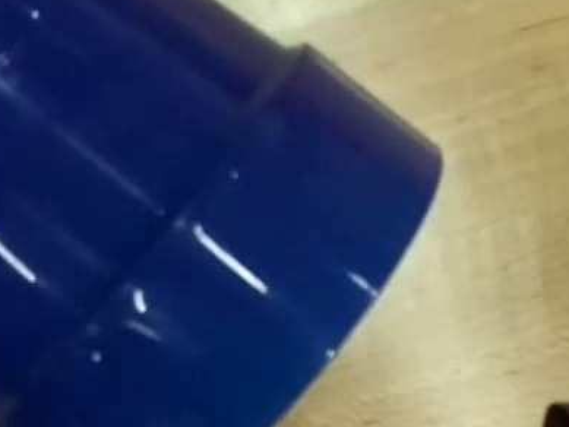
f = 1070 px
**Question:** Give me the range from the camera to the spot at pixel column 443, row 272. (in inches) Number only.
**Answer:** 9.6

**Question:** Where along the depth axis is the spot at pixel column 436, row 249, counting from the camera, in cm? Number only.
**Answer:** 24.4

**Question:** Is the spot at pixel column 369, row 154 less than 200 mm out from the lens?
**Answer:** yes

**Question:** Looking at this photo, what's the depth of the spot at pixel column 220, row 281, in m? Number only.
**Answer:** 0.146

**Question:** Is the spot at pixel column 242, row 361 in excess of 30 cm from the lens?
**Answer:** no

